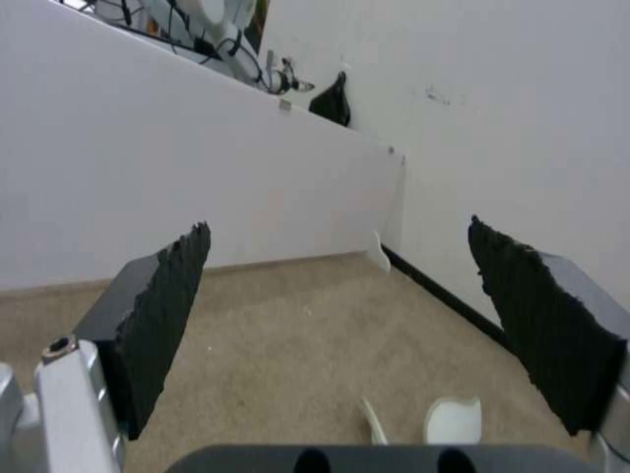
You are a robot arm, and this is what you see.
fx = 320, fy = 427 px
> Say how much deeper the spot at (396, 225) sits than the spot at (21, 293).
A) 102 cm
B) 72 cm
A
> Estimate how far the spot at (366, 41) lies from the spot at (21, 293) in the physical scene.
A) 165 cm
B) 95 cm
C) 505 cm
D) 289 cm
A
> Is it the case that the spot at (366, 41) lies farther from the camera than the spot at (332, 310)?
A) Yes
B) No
A
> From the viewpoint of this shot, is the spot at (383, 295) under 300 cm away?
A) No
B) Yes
B
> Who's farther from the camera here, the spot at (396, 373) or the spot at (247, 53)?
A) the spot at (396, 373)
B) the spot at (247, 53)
B
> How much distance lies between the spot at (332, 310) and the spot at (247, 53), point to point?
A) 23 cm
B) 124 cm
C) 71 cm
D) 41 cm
C
